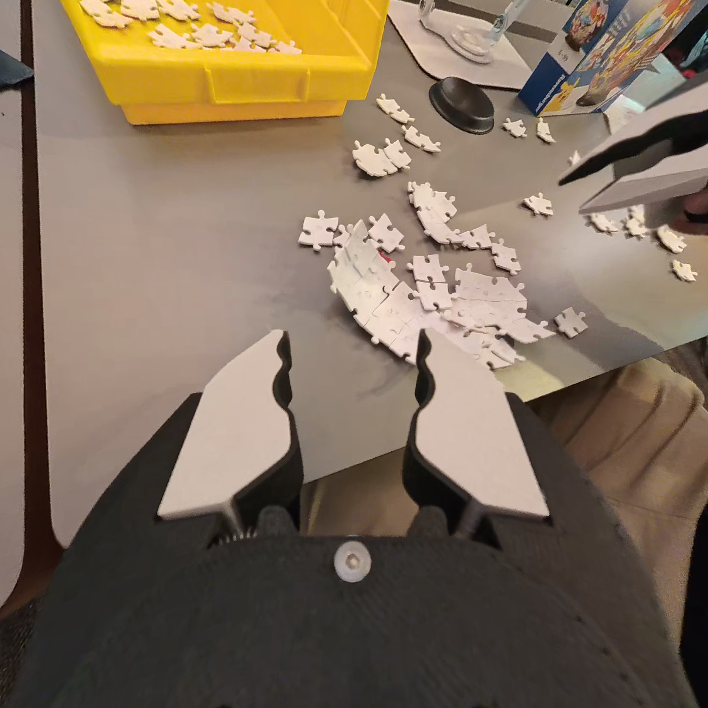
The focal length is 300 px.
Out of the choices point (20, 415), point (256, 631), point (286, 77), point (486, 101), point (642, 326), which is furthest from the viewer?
point (486, 101)

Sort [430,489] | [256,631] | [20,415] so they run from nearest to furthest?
[256,631]
[430,489]
[20,415]

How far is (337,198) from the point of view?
0.850 ft

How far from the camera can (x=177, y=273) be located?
0.642ft

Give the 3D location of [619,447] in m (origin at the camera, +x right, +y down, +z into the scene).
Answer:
(0.262, 0.092, 0.292)

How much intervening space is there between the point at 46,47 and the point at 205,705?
0.405 m

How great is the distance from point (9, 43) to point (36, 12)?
0.109 ft

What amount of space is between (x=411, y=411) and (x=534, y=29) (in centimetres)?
77.8

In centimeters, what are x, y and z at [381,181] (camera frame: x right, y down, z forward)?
(2.7, -16.3, 28.3)

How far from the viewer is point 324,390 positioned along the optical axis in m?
0.194

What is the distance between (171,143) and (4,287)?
0.150 meters

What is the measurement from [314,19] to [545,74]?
0.316m

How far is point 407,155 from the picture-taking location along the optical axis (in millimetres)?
304

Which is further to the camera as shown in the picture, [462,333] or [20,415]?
[462,333]

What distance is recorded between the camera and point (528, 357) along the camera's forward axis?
9.94 inches

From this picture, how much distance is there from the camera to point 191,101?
8.43 inches

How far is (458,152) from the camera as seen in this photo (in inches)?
13.24

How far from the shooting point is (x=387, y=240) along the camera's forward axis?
254mm

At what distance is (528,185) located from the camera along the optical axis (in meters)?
0.351

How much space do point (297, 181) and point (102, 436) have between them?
0.751ft

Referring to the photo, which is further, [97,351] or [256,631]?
[97,351]

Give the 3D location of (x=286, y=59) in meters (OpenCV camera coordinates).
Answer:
(-0.050, -0.221, 0.224)
